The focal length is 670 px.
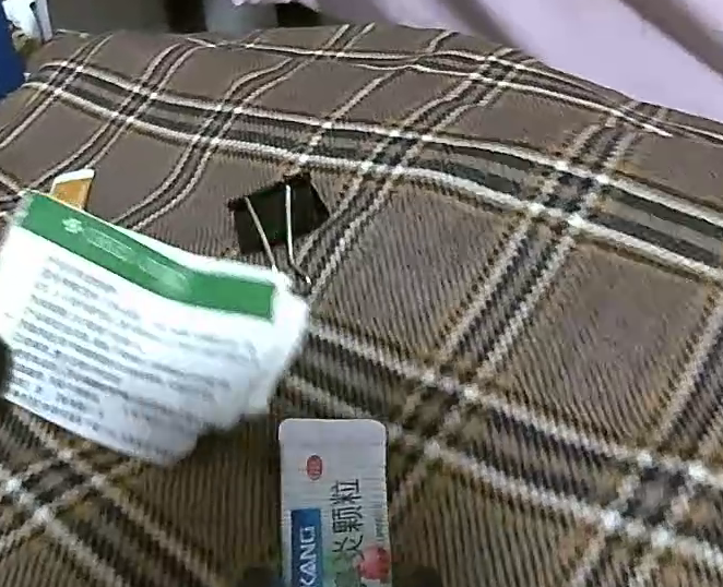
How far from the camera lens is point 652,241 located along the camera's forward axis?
0.151 m

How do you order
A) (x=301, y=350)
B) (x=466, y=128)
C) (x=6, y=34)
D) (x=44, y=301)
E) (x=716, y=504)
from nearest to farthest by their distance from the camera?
1. (x=716, y=504)
2. (x=44, y=301)
3. (x=301, y=350)
4. (x=466, y=128)
5. (x=6, y=34)

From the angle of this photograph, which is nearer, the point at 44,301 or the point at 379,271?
the point at 44,301

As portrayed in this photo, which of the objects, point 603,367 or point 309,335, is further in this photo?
point 309,335

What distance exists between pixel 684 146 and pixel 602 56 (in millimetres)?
619

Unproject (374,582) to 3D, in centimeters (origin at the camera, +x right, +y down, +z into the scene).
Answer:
(0.3, 5.2, 11.3)

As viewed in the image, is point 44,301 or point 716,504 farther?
point 44,301

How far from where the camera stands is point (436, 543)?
11.9 centimetres

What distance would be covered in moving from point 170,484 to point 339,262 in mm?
72

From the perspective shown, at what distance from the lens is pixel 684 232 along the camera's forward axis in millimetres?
150

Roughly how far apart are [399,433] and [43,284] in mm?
82

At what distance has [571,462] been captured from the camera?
4.93 inches

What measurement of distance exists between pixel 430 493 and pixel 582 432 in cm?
3.3

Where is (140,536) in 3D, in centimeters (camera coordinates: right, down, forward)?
(-4.3, 4.6, 11.9)

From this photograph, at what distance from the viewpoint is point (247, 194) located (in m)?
0.186

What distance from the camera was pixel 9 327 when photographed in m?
0.131

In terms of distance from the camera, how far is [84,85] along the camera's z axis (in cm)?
27.1

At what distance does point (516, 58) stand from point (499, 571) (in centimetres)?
18.9

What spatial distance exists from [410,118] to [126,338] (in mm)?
113

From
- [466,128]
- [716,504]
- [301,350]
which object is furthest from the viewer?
[466,128]

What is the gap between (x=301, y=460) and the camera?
0.132 meters

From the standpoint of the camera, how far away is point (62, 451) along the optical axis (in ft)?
0.443

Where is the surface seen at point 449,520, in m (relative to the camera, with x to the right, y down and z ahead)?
(0.017, 0.043, 0.122)
